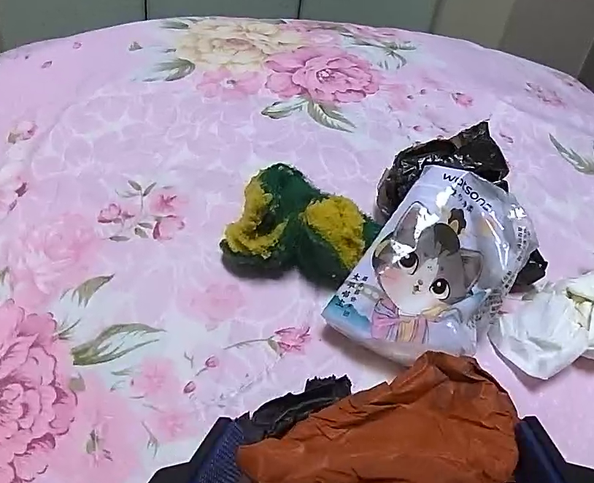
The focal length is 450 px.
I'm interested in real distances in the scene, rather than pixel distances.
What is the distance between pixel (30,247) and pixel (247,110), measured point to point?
about 14.4cm
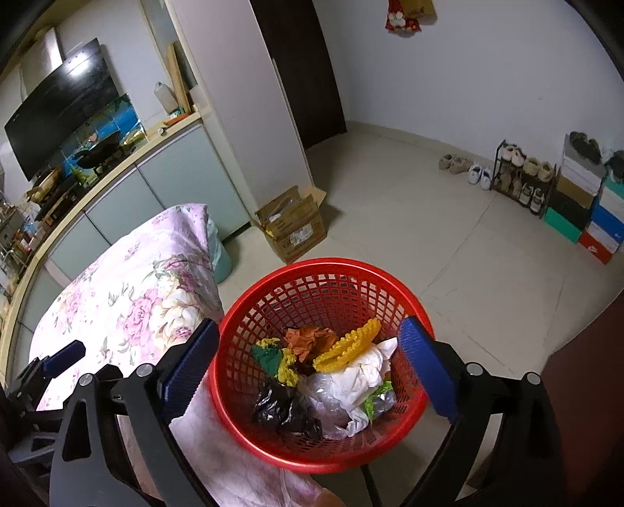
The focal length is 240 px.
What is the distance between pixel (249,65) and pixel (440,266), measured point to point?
about 115.8cm
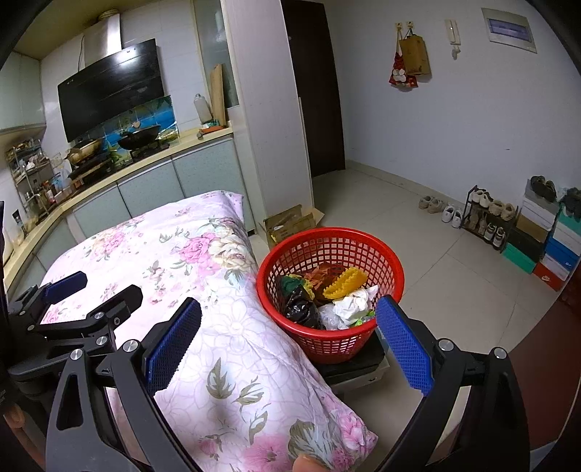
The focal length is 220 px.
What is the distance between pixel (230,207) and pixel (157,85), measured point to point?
about 141.0cm
